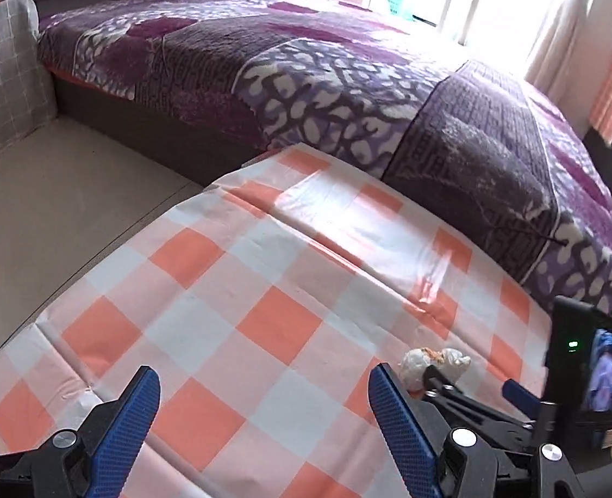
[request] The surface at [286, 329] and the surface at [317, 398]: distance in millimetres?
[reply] Approx. 66 mm.
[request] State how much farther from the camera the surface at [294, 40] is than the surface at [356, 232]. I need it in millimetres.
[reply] Approx. 208 mm.
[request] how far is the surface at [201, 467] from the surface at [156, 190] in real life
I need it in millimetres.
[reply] Approx. 678 mm.
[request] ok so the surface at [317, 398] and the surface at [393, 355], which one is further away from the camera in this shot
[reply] The surface at [393, 355].
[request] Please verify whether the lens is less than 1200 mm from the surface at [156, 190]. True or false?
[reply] True.
